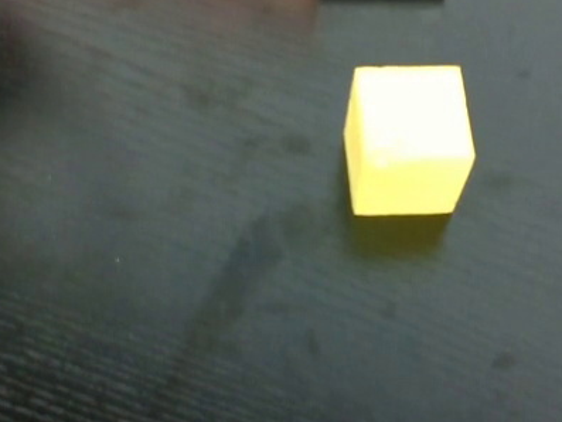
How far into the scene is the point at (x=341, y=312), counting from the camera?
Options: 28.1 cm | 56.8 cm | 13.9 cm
28.1 cm
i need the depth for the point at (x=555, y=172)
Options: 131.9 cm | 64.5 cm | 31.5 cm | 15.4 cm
31.5 cm
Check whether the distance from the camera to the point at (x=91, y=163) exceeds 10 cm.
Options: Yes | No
Yes
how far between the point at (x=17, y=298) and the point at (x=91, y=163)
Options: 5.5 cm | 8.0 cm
5.5 cm
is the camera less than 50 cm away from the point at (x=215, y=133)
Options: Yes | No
Yes
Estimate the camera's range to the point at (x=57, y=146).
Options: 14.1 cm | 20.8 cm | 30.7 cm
30.7 cm
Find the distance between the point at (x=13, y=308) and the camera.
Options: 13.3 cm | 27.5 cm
27.5 cm
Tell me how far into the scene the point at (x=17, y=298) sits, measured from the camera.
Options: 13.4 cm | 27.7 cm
27.7 cm
